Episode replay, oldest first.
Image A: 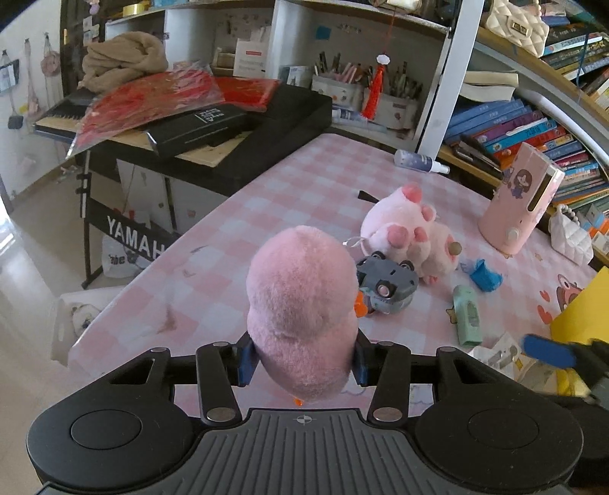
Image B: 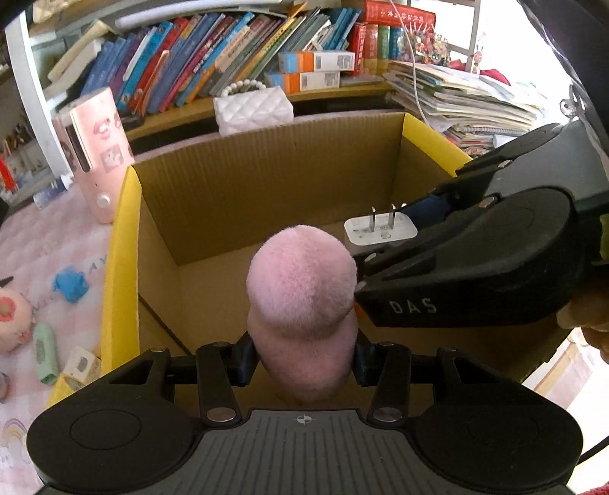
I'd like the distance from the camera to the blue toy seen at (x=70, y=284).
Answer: 228 millimetres
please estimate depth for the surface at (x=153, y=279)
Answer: 172 millimetres
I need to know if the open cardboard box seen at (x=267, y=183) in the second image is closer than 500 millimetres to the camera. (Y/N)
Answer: Y
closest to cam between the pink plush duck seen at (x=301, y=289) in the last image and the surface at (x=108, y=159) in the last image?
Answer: the pink plush duck seen at (x=301, y=289) in the last image
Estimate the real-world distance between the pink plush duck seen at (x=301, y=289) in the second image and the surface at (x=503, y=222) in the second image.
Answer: 68 millimetres
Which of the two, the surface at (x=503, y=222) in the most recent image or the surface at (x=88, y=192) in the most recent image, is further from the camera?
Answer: the surface at (x=88, y=192) in the most recent image
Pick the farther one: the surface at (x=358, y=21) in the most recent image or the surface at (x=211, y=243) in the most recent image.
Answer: the surface at (x=358, y=21) in the most recent image
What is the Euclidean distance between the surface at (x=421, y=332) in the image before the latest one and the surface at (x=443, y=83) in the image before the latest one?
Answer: 465 millimetres
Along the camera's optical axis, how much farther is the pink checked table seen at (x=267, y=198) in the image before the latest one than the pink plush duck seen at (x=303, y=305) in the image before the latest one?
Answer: 269 millimetres
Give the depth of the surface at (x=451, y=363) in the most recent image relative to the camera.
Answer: 80 millimetres
